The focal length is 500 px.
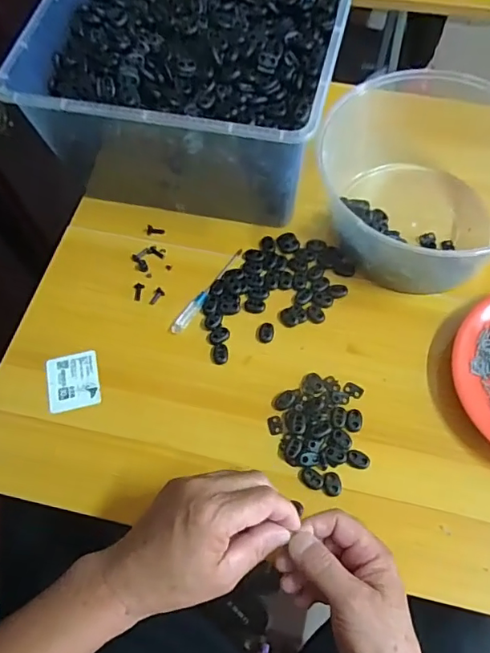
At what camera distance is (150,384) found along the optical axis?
1.626 ft

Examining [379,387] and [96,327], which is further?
[96,327]

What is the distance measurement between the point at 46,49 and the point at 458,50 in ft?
5.395

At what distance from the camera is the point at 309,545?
34.1cm

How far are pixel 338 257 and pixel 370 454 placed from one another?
0.218 metres

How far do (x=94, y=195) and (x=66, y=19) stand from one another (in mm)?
175

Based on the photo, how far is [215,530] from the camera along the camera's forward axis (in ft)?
0.994

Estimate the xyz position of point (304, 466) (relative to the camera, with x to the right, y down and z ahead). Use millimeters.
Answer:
(54, 127, 437)

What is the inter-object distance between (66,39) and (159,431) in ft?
1.411

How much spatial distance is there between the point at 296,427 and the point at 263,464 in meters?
0.045

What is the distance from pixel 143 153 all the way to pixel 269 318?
207 mm

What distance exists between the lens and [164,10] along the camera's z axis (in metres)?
0.621

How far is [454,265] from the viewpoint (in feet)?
1.710

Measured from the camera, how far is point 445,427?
457 millimetres

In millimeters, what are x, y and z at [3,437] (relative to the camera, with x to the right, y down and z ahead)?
(-219, 103, 462)

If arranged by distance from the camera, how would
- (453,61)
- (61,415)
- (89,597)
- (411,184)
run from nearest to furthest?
(89,597) < (61,415) < (411,184) < (453,61)

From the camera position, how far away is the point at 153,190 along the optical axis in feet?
1.885

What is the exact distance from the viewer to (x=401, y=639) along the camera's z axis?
0.988ft

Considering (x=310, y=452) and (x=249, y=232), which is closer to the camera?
(x=310, y=452)

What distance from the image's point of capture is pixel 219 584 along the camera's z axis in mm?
313

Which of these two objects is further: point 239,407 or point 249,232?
point 249,232

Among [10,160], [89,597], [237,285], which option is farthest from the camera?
[10,160]

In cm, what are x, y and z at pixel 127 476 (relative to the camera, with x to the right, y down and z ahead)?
(-10.5, 13.6, 44.4)
